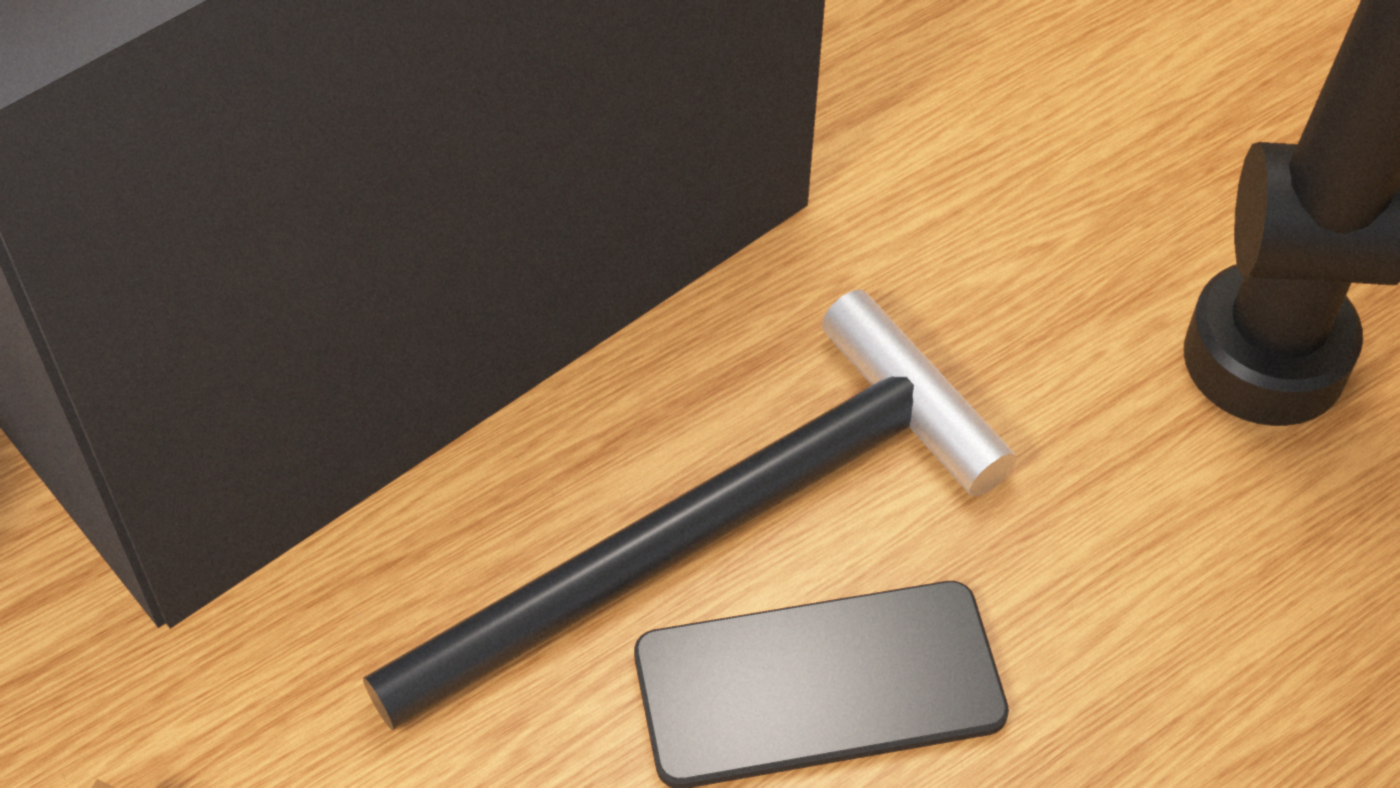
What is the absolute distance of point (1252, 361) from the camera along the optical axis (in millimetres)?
907

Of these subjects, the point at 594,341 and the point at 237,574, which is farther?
the point at 594,341

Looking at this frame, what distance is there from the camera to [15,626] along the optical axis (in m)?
0.863

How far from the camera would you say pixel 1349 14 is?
3.554 ft

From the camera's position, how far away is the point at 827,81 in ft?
3.448

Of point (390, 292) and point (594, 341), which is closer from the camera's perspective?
point (390, 292)

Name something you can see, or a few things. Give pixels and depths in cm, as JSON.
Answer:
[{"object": "hammer", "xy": [713, 510], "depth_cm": 87.2}]

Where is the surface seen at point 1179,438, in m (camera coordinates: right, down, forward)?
(0.219, 0.020, 0.925)

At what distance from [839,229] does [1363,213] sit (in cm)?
26.4

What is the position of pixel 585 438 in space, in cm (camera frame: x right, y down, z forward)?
(-5.2, 2.0, 92.2)

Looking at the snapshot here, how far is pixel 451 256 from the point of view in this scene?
82.4 cm

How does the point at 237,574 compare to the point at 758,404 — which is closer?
the point at 237,574

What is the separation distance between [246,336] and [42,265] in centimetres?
11.0

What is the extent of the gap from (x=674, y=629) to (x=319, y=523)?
0.165 meters

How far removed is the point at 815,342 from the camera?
3.131 feet

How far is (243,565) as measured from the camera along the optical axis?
0.869m

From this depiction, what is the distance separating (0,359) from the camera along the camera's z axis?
2.589ft

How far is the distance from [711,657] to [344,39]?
30.6 cm
